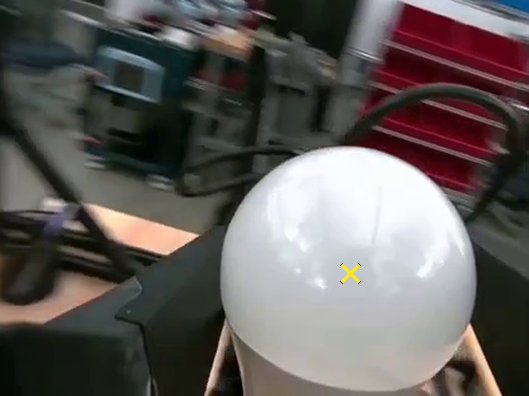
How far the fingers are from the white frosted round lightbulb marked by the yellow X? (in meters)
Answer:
0.032
